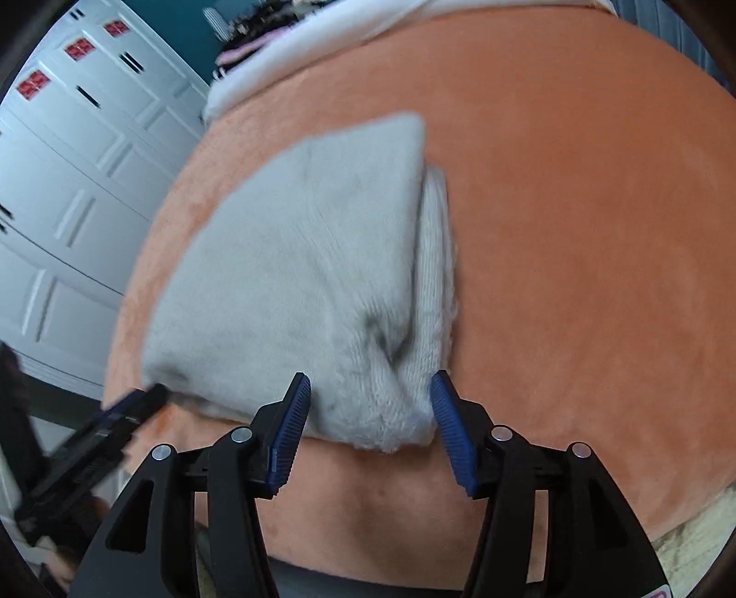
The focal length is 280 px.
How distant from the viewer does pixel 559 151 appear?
179 millimetres

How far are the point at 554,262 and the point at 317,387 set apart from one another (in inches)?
6.36

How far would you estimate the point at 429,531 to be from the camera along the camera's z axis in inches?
4.90

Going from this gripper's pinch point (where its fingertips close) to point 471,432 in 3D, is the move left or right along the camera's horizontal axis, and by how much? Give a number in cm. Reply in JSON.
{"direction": "right", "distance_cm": 3.0}

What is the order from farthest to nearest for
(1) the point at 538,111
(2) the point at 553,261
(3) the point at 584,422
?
(1) the point at 538,111
(2) the point at 553,261
(3) the point at 584,422

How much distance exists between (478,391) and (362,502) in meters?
0.099

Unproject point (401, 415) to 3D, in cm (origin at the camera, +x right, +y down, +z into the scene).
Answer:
(1.4, 4.4, 11.3)

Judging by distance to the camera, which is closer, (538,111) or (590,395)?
(590,395)

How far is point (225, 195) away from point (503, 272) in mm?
420

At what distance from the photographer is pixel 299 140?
362mm

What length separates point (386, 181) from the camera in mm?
161

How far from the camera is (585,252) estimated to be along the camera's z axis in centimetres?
14.6

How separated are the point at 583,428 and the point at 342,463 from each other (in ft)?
0.485

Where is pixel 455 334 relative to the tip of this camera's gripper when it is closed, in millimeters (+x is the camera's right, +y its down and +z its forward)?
(52, -22, 37)

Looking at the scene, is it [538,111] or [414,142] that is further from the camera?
[538,111]

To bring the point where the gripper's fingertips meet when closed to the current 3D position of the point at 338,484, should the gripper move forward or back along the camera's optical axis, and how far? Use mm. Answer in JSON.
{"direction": "forward", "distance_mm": 29}

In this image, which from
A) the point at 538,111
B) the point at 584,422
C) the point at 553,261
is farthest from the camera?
the point at 538,111

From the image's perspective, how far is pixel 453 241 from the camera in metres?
0.191

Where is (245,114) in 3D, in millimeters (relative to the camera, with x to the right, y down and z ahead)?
(-348, -556, 610)

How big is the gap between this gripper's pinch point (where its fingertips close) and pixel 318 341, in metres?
0.034

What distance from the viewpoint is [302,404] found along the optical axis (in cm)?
10.5

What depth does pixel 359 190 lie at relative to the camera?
16.6 centimetres

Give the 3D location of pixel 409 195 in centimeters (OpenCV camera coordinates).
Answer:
(2.3, -6.6, 15.3)

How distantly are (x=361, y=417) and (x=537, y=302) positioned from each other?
0.402 ft

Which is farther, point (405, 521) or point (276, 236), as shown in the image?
point (276, 236)

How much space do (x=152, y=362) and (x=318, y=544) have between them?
7.30 inches

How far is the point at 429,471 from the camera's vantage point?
5.54 inches
